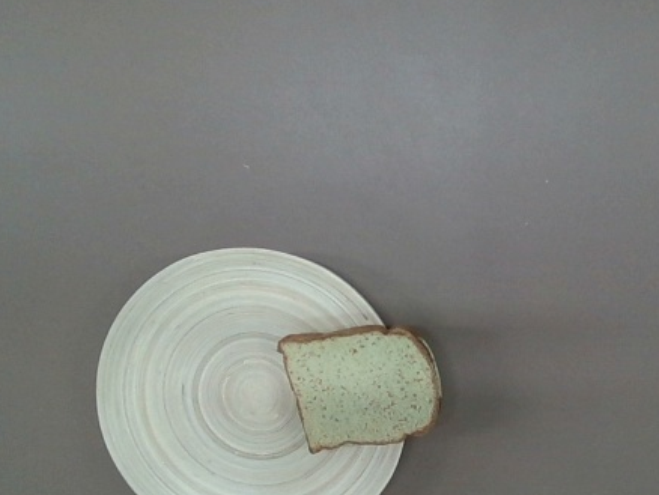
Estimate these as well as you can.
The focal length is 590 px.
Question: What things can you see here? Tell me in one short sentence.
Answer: There is a slice of bread and a pale round plate on a plain grey surface.

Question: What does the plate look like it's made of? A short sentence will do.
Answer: It looks like it is made of pale, whitewashed wood.

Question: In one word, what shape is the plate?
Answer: Round

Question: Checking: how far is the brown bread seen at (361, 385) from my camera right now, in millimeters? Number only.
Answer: 523

